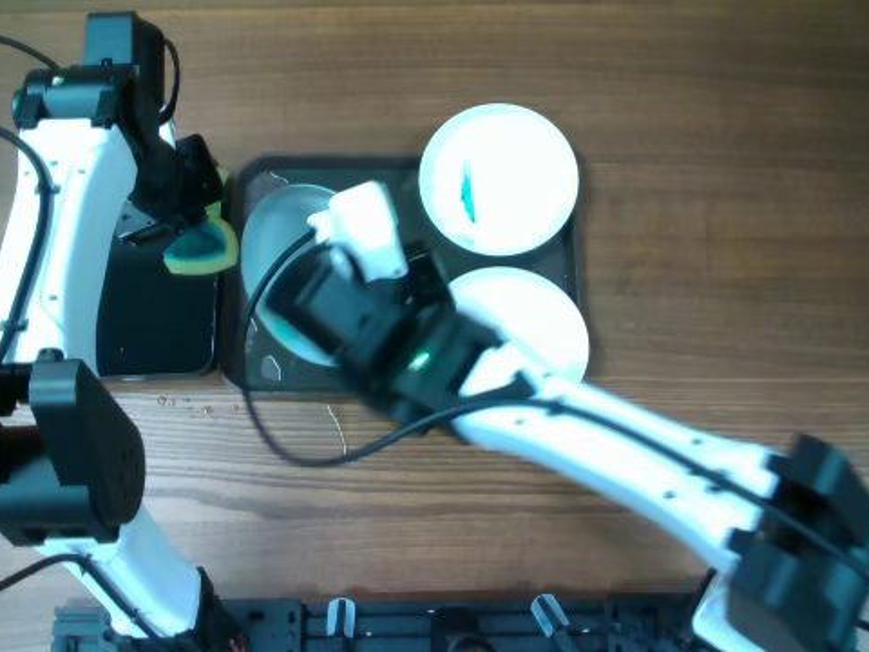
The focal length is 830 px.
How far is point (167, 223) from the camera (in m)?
0.731
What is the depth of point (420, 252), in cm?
66.7
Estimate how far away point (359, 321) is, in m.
0.558
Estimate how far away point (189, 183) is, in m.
0.726
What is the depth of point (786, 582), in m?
0.408
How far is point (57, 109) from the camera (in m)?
0.540
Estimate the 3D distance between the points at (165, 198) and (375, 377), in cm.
26.5
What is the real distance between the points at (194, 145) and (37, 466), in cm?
35.6
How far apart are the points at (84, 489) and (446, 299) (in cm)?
32.2
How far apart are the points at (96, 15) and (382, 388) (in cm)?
36.3
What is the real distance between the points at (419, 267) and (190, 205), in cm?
21.7
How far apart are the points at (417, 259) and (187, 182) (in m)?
0.220
